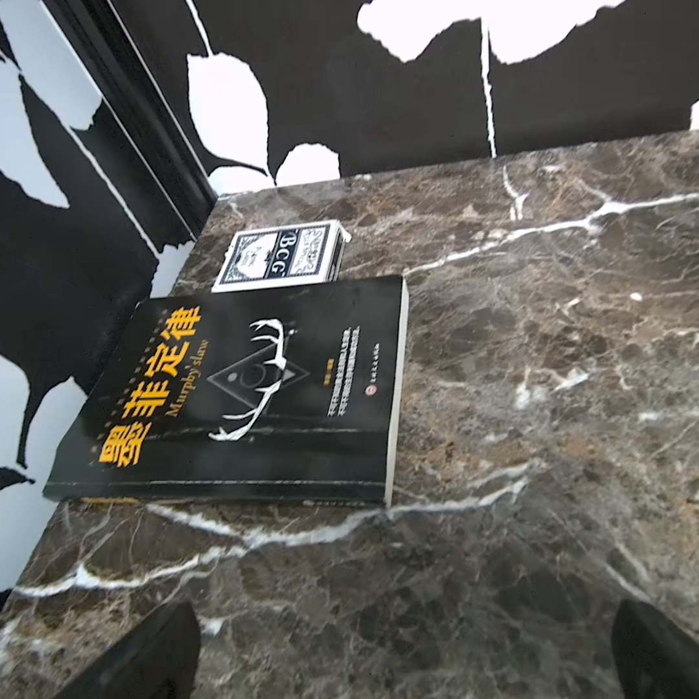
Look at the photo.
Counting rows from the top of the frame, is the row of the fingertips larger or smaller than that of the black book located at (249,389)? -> larger
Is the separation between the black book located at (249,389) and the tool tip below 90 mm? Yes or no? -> no
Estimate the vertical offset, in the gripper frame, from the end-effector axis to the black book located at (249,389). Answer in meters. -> down: 0.039 m
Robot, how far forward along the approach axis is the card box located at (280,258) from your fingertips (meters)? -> 0.269 m
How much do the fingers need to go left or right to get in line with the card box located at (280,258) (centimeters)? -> left: 9.3 cm
